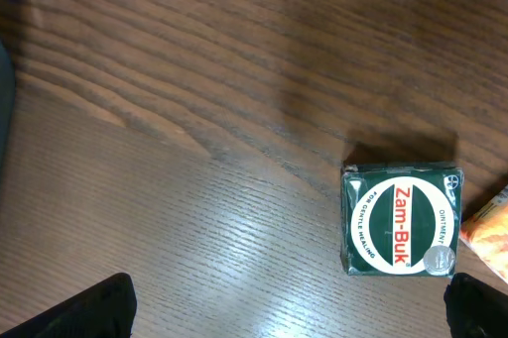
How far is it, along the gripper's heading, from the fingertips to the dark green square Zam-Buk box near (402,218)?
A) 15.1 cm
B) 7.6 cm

B)

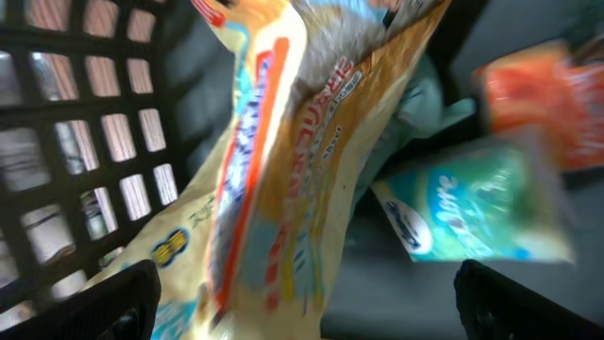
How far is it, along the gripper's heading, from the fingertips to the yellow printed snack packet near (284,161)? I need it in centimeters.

0.8 cm

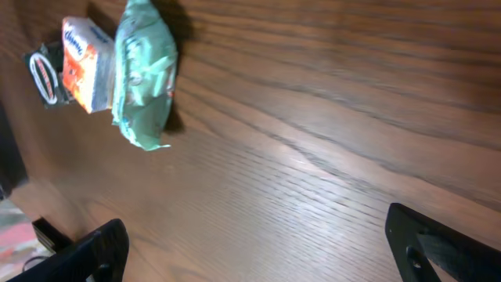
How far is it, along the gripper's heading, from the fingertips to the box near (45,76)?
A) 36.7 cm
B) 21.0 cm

B)

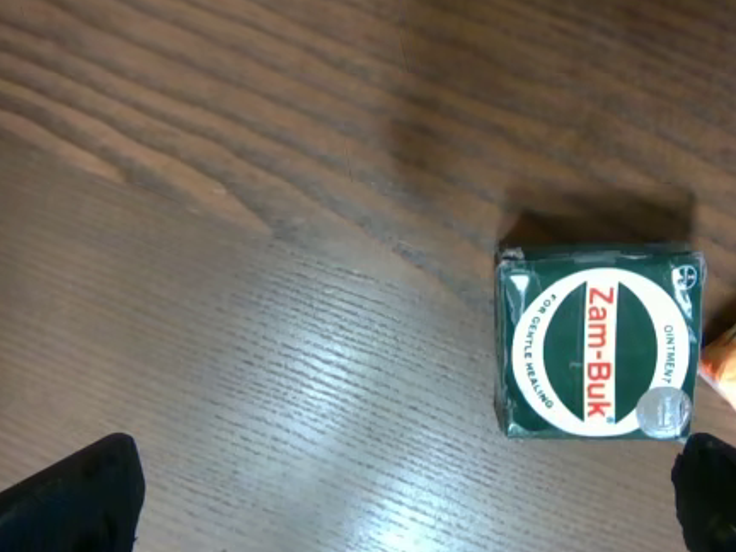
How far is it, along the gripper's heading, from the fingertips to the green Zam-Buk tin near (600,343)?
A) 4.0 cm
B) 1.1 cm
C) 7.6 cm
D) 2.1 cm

C)

